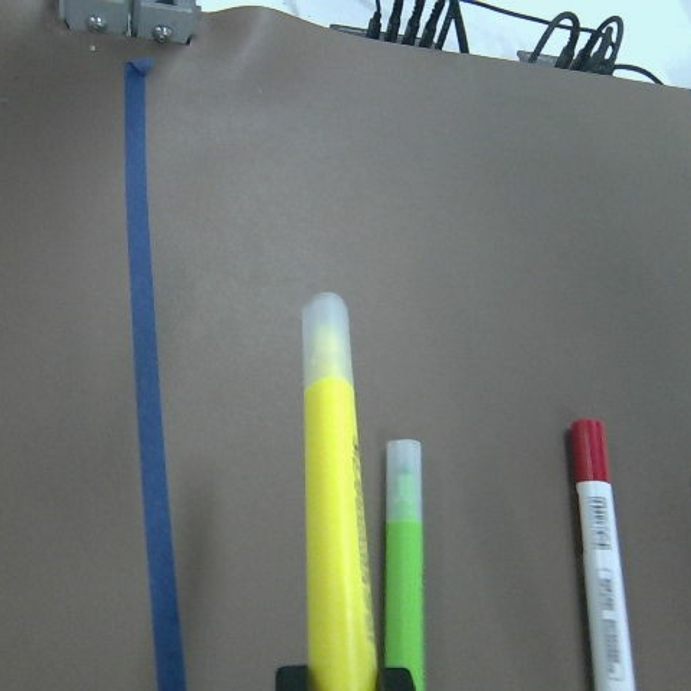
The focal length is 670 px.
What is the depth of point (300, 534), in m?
0.278
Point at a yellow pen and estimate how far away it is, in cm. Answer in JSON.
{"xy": [343, 647], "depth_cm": 14.9}
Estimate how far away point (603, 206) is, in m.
0.409
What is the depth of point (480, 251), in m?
0.366
